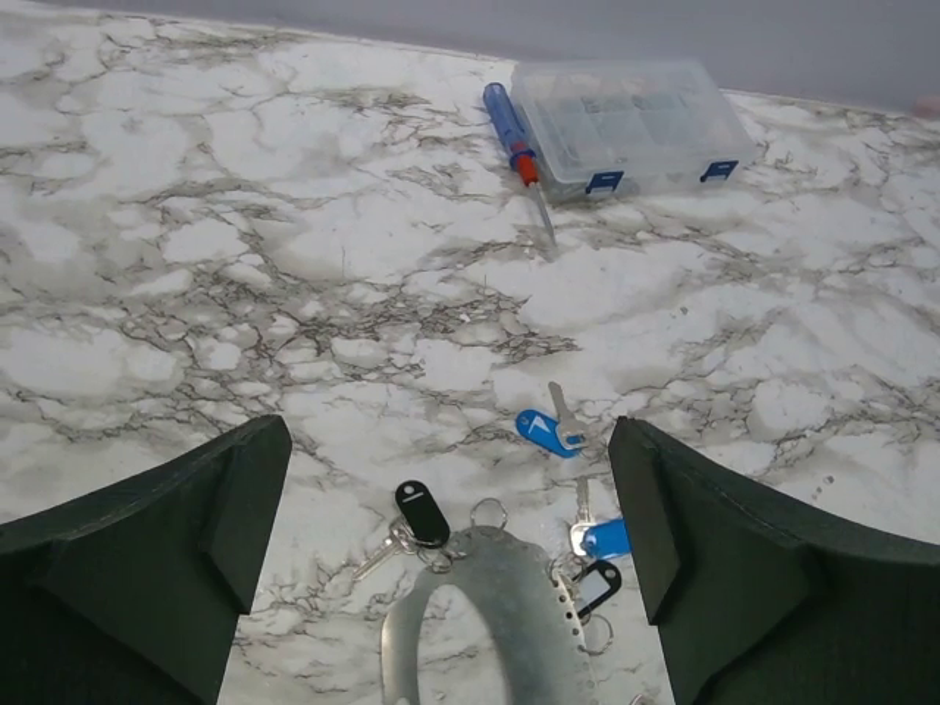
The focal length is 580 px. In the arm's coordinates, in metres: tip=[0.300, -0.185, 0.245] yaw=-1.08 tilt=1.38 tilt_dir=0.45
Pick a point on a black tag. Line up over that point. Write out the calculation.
Black tag: pixel (422, 513)
Going straight down, the gripper lands at: (394, 571)
Error right in the picture ≈ 0.015 m
Error up in the picture ≈ 0.034 m
Picture right, in the arm's axes = (cos(yaw), sin(yaw)) = (cos(-1.08), sin(-1.08)) = (0.471, -0.882)
Picture up, in the arm's axes = (-sin(yaw), cos(yaw)) = (0.882, 0.471)
Move = error right × picture right + error up × picture up = 0.015 × (0.471, -0.882) + 0.034 × (0.882, 0.471) = (0.037, 0.003) m
Target = tip + move = (0.300, -0.185) + (0.037, 0.003) = (0.337, -0.182) m
Distance to move = √(0.037² + 0.003²) = 0.037 m
Lined up before the move (within 0.02 m)? 0.037 ≥ 0.02, so no
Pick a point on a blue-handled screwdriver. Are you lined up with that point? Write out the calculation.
Blue-handled screwdriver: pixel (510, 129)
Going straight down, the gripper lands at: (394, 571)
Error right in the picture ≈ 0.077 m
Error up in the picture ≈ 0.371 m
Picture right, in the arm's axes = (cos(yaw), sin(yaw)) = (cos(-1.08), sin(-1.08)) = (0.471, -0.882)
Picture up, in the arm's axes = (-sin(yaw), cos(yaw)) = (0.882, 0.471)
Move = error right × picture right + error up × picture up = 0.077 × (0.471, -0.882) + 0.371 × (0.882, 0.471) = (0.363, 0.107) m
Target = tip + move = (0.300, -0.185) + (0.363, 0.107) = (0.663, -0.078) m
Distance to move = √(0.363² + 0.107²) = 0.378 m
Lined up (within 0.02 m)? 0.378 ≥ 0.02, so no
